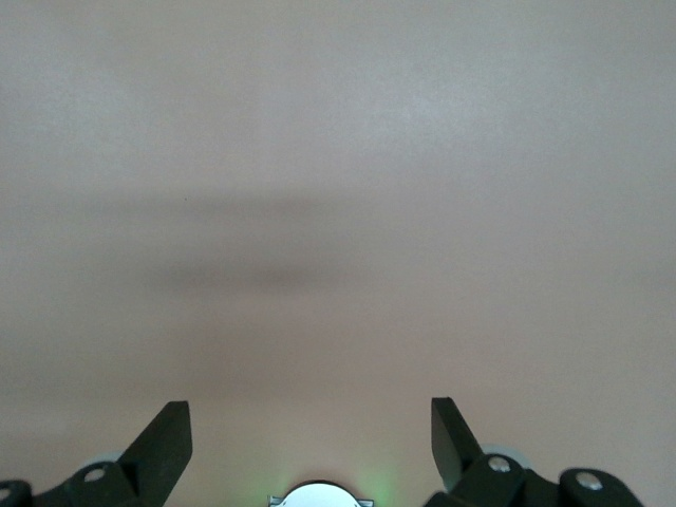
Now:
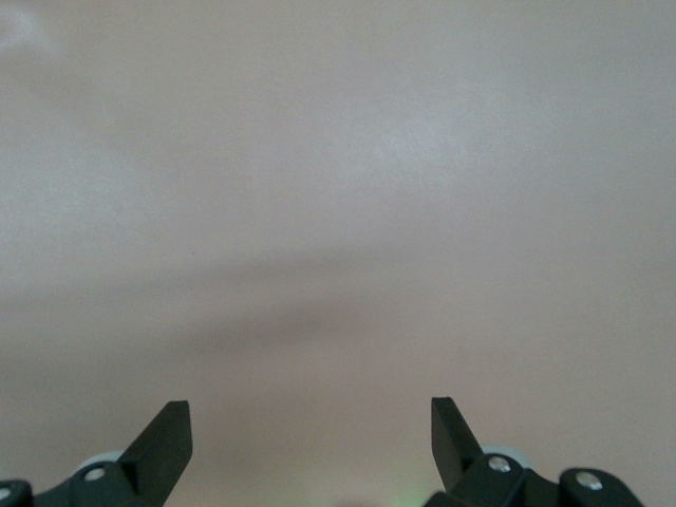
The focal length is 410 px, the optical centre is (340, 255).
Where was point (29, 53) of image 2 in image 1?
out of view
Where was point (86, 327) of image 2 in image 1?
[57, 264]
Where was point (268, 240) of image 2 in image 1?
[270, 195]
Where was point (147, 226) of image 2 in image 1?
[135, 161]
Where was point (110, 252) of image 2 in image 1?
[90, 185]
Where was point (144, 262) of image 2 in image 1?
[128, 201]
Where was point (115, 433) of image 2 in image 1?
[82, 377]
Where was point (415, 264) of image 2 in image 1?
[425, 244]
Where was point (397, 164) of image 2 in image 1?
[424, 132]
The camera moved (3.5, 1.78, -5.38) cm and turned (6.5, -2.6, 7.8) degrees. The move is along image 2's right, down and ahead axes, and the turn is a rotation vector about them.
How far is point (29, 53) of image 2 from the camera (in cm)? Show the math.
Match in image 1: out of view, so can't triangulate
Estimated depth: about 62.0 cm
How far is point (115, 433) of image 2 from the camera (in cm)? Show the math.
Match in image 1: (82, 377)
Lens distortion: small
Corrected for the turn = (82, 377) rotated by (-6.5, 2.6, -7.8) degrees = (118, 459)
Parallax in y = 459 - 433 = 26 px
Pixels from centre = 459 - 255 = 204 px
Depth = (focal length * move down - pixels from centre * move ahead) / parallax = (410 * 1.78 - 204 * (-5.38)) / 26 = (729.8 - (-1097.52)) / 26 = 1827.32 / 26 = 70.3 cm
